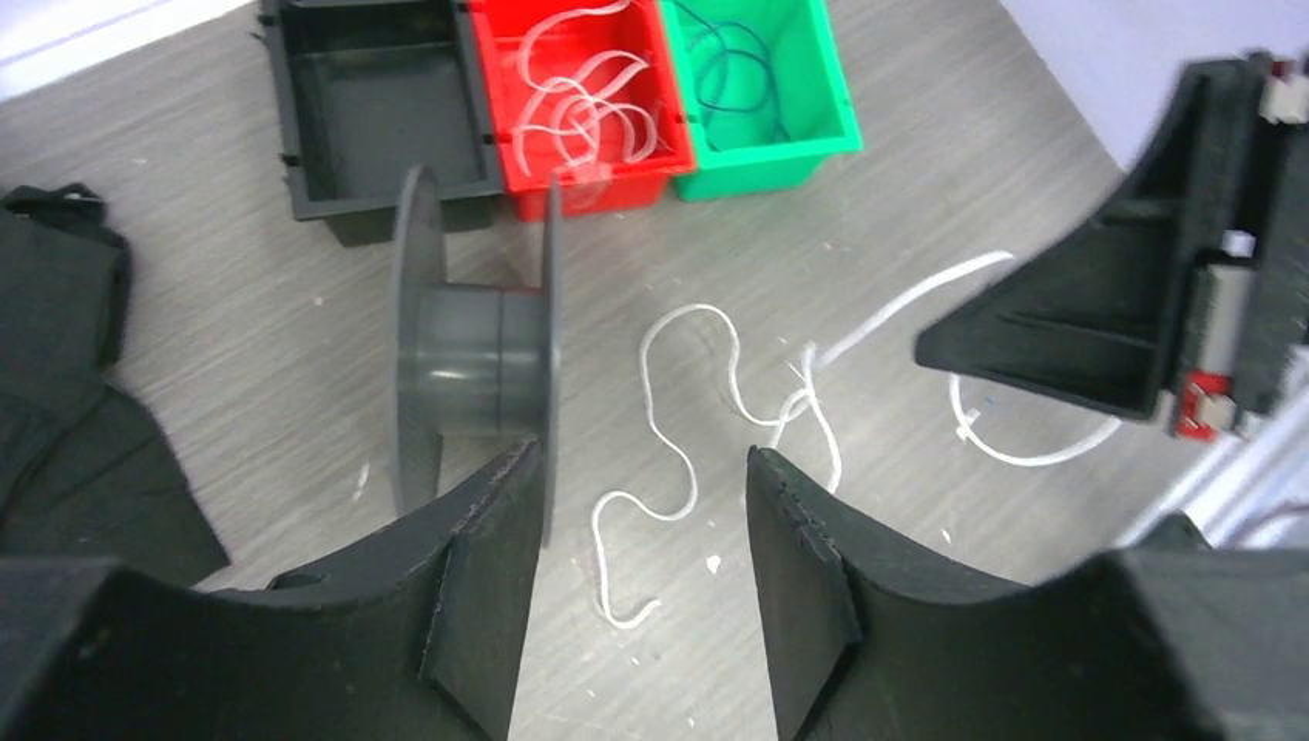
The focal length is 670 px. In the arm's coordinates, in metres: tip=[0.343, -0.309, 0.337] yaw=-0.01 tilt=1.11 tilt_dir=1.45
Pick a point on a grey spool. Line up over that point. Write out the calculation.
Grey spool: pixel (474, 351)
Going straight down, the gripper lands at: (552, 503)
Error right in the picture ≈ -0.049 m
Error up in the picture ≈ 0.067 m
Picture right, in the arm's axes = (cos(yaw), sin(yaw)) = (cos(-0.01), sin(-0.01)) = (1.000, -0.010)
Picture up, in the arm's axes = (-sin(yaw), cos(yaw)) = (0.010, 1.000)
Move = error right · picture right + error up · picture up = -0.049 · (1.000, -0.010) + 0.067 · (0.010, 1.000) = (-0.048, 0.067) m
New position = tip + move = (0.343, -0.309) + (-0.048, 0.067) = (0.295, -0.242) m
Length of the move = √((-0.048)² + 0.067²) = 0.082 m
Lined up before the move (within 0.02 m)? 0.082 ≥ 0.02, so no
